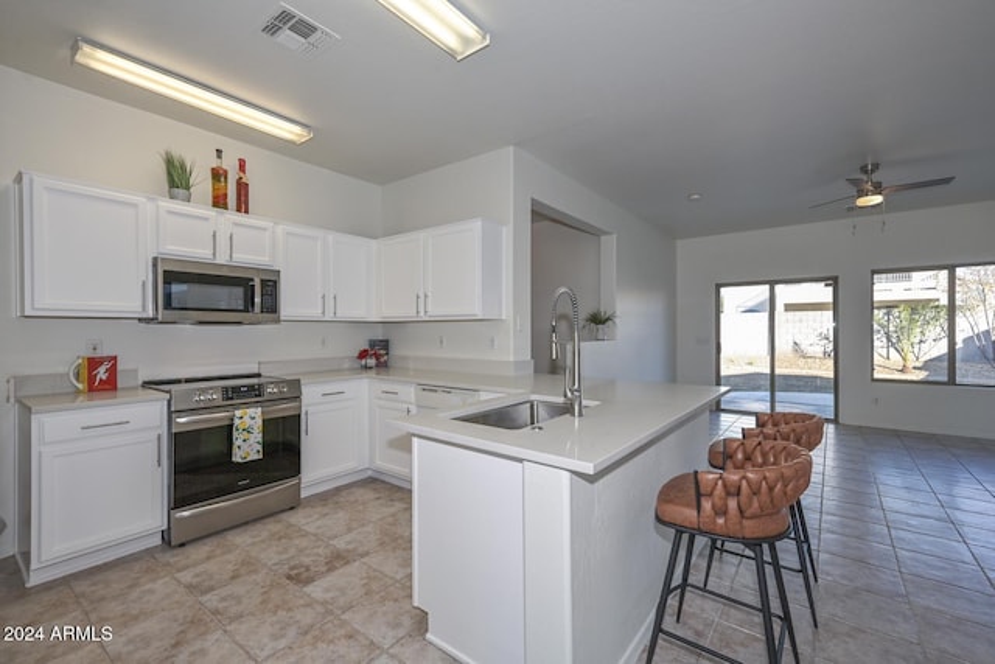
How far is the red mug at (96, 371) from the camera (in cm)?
275.2
